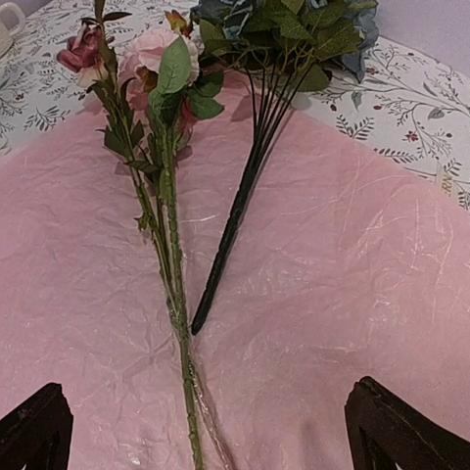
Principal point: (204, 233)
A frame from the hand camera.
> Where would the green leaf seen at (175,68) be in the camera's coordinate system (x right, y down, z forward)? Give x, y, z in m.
(-0.024, -0.140, 0.259)
